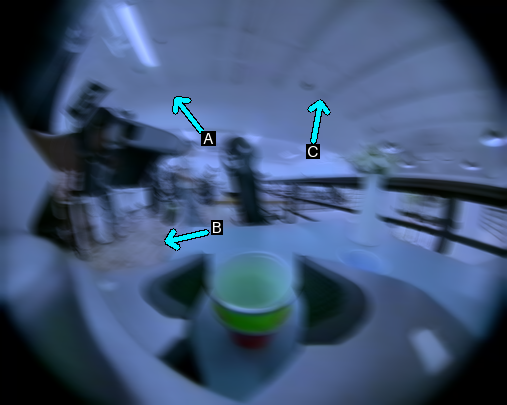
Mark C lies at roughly 2.8 m from the camera.
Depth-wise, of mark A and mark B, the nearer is mark B.
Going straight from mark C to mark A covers 4.0 m.
